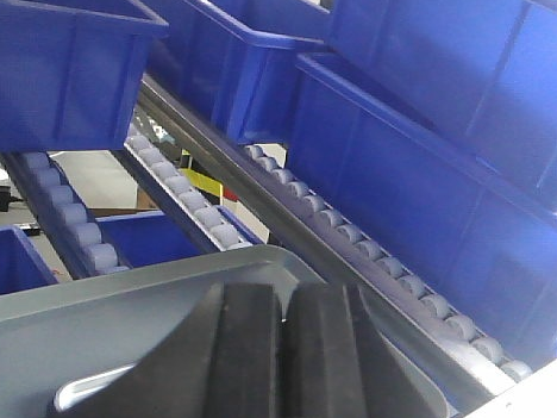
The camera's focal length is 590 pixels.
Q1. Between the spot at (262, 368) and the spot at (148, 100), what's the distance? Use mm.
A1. ~916 mm

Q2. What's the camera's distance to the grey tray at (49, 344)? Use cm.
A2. ~43.7 cm

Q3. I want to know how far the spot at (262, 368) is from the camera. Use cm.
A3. ~8.6 cm

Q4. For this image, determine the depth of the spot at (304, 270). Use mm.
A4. ~626 mm

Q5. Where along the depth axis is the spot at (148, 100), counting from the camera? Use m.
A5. ~0.955 m

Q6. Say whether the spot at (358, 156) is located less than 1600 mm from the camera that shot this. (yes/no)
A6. Yes

